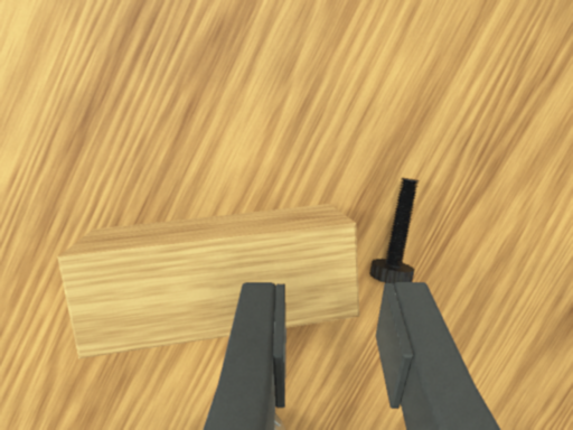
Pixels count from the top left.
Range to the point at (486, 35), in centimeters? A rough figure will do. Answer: About 22 centimeters.
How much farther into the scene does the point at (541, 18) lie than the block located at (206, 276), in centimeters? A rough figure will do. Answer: About 5 centimeters.
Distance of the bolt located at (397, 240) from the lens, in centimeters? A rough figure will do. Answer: About 22 centimeters.
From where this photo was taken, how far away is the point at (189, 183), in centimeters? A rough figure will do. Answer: About 21 centimeters.
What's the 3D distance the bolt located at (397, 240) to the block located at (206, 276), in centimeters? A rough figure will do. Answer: About 11 centimeters.
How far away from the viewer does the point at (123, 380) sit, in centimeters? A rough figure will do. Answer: About 23 centimeters.
